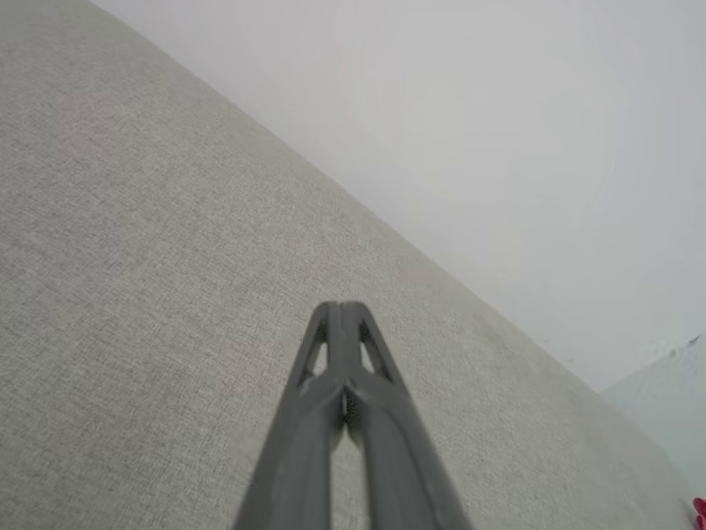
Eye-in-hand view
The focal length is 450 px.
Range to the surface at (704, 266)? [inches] The camera is separated from the surface at (704, 266) by 27.3 inches.
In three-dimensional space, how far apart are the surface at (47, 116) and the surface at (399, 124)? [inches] From the surface at (47, 116) to the surface at (399, 124) it is 16.9 inches.
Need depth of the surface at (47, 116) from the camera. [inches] The camera is separated from the surface at (47, 116) by 9.9 inches.
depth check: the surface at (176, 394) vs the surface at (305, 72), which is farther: Of the surface at (176, 394) and the surface at (305, 72), the more remote from the camera is the surface at (305, 72).
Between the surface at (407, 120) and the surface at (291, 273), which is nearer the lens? Measured from the camera, the closer of the surface at (291, 273) and the surface at (407, 120) is the surface at (291, 273).
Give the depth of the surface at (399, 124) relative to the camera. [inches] The camera's distance to the surface at (399, 124) comes out to 23.4 inches.
